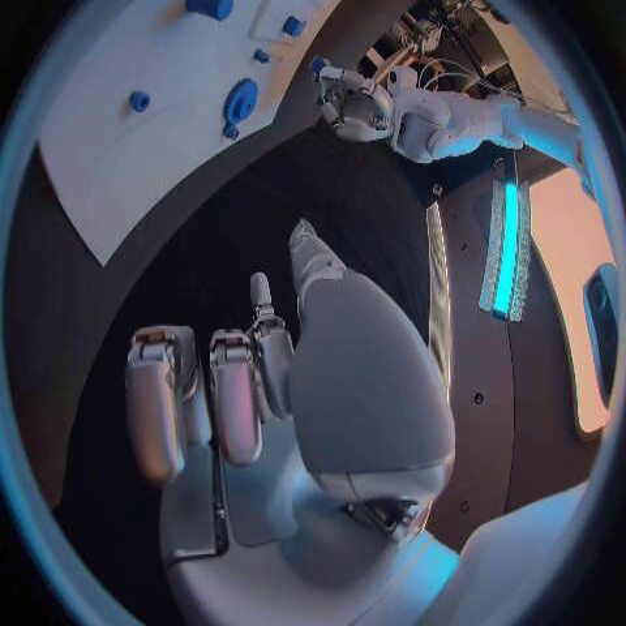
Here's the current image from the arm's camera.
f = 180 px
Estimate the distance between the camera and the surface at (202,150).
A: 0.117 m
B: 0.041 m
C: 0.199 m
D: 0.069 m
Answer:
C
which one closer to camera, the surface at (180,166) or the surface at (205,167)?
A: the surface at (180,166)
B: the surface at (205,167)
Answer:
A
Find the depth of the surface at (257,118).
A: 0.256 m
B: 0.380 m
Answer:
A
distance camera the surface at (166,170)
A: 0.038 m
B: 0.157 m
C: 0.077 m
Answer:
B
